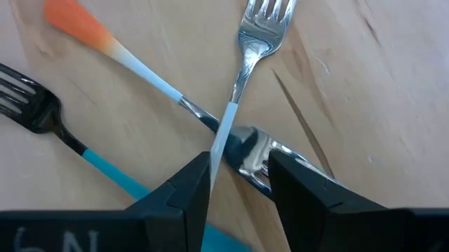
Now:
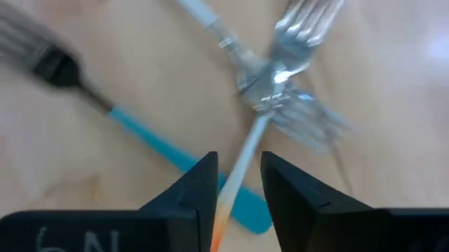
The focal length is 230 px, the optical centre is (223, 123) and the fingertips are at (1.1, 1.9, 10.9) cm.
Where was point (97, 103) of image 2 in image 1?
[73, 145]
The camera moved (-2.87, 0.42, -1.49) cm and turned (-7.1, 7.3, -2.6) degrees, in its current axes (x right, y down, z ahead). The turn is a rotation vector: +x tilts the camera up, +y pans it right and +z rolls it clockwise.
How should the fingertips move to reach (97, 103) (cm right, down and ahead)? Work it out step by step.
Match in image 1: (73, 145)
Lens distortion: small
With the camera's turn undone = (73, 145) rotated by (7.1, -7.3, 2.6) degrees = (27, 109)
Parallax in x = 27 - 97 = -70 px
Pixels from centre = 27 - 223 = -196 px
Depth = (focal length · move right - pixels from centre · move ahead) / parallax = (230 · (-2.87) - (-196) · (-1.49)) / (-70) = (-660.1 - 292.04) / (-70) = -952.14 / (-70) = 13.6 cm
Right of the camera = (x - centre x) · depth / focal length = (97 - 223) · 13.6 / 230 = -7.5 cm
Down from the camera = (y - centre y) · depth / focal length = (103 - 123) · 13.6 / 230 = -1.2 cm
From the fingertips = (right, down, depth) - fingertips = (-7.5, -1.2, 13.6) - (1.1, 1.9, 10.9) = (-8.6, -3.1, 2.7) cm
Would the fingertips close on that exact spot? no
